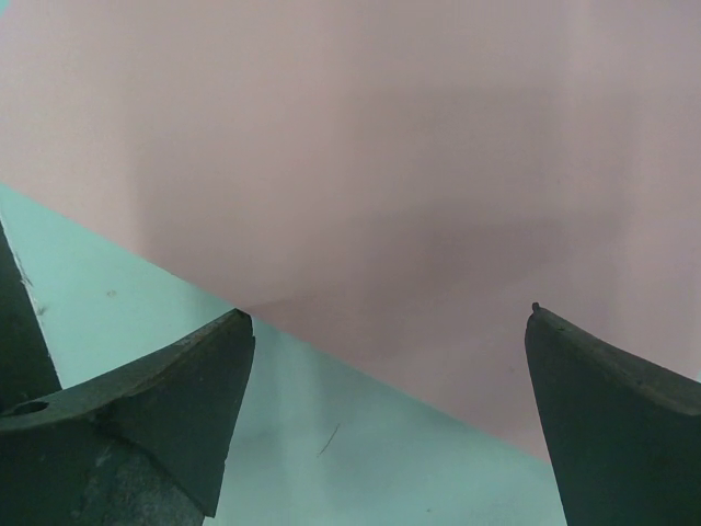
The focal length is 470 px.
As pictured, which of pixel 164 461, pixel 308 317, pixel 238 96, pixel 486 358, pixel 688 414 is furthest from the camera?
pixel 486 358

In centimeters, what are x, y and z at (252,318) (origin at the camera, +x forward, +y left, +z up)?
(16.3, 3.2, -1.9)

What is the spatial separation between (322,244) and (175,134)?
0.05m

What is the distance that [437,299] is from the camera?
17.6 cm

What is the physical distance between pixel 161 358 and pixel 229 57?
0.281ft

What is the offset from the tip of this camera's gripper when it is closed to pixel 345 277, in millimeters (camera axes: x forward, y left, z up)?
(15, 14, 12)

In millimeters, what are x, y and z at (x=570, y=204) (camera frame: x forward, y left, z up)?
(182, -88, 24)

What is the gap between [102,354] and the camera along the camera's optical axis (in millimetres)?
155

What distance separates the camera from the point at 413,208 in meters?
0.16

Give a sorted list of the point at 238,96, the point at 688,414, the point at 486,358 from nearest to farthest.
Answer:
the point at 688,414 < the point at 238,96 < the point at 486,358

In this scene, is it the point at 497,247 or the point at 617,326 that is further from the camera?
the point at 617,326

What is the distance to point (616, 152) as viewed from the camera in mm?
182

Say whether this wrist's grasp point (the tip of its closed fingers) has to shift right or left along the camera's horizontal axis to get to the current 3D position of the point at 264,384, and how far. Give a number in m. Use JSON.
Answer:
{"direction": "left", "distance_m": 0.042}

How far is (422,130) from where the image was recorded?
158mm

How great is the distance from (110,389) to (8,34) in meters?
0.10

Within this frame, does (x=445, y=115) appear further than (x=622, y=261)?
No

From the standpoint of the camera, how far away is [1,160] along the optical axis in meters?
0.13

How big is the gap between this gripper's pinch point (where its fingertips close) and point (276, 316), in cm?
3.8

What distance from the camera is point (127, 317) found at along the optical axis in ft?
0.50

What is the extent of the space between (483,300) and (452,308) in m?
0.01

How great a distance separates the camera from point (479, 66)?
0.16m

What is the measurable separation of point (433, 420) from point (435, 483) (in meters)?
0.03

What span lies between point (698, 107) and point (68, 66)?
23.1 cm

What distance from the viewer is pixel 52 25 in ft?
0.41

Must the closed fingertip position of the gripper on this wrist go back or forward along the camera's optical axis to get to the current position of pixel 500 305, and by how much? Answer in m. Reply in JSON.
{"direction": "forward", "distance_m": 0.035}

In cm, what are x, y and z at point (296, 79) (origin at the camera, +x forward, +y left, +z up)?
(14.3, 1.6, 5.5)
